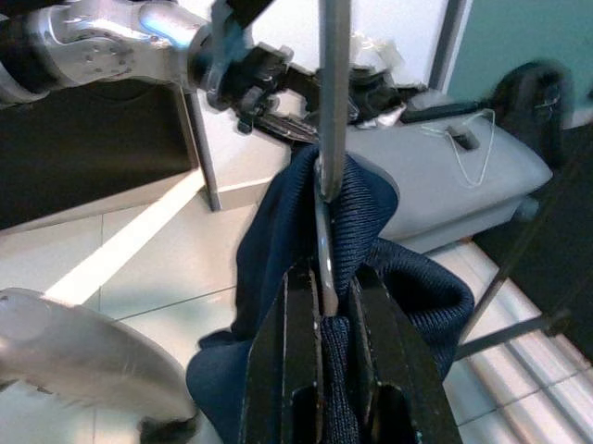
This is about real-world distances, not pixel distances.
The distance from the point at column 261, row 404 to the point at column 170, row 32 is 29.0 cm.
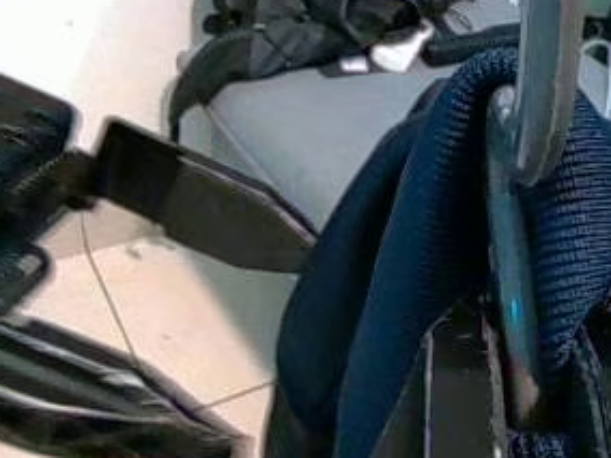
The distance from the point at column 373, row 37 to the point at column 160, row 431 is 92.7 cm.
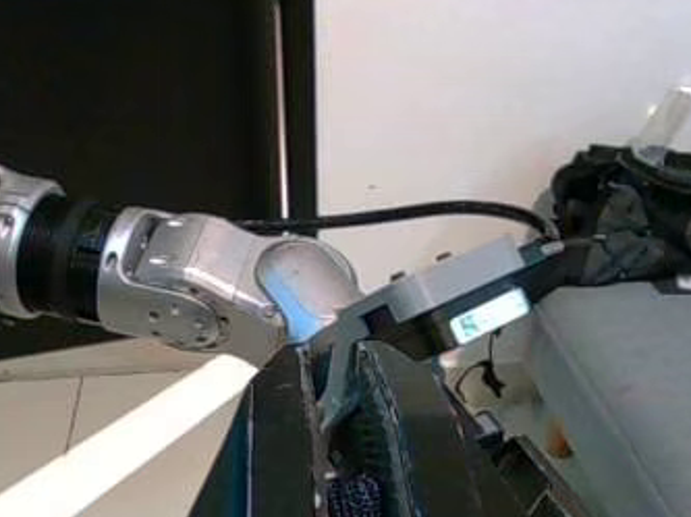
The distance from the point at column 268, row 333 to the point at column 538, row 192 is 90.8 cm.
